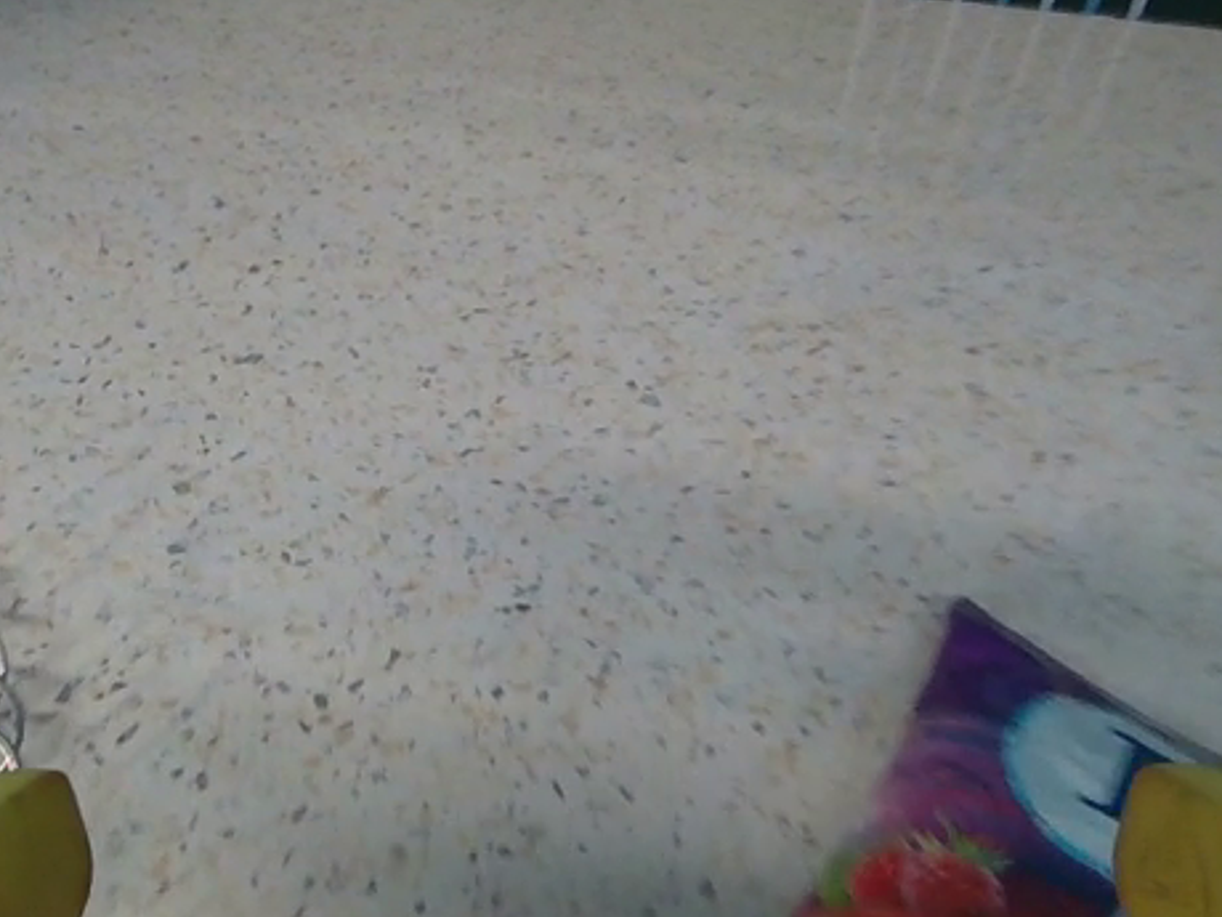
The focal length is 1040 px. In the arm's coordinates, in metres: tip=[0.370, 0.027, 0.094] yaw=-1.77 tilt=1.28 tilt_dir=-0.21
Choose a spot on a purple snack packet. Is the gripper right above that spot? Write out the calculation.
Purple snack packet: at (978, 857)
Spot straight below the gripper: below the image
Gap right in the image ≈ 0.058 m
Gap up in the image ≈ 0.023 m
Image right, in the arm's axes = (cos(yaw), sin(yaw)) = (cos(-1.77), sin(-1.77)) = (-0.198, -0.980)
Image up, in the arm's axes = (-sin(yaw), cos(yaw)) = (0.980, -0.198)
Move = gap right * image right + gap up * image up = 0.058 * (-0.198, -0.980) + 0.023 * (0.980, -0.198) = (0.011, -0.061) m
Target = tip + move = (0.370, 0.027) + (0.011, -0.061) = (0.381, -0.034) m
Length of the move = sqrt(0.011^2 + (-0.061)^2) = 0.062 m
Lined up (within 0.02 m)? 0.062 >= 0.02, so no
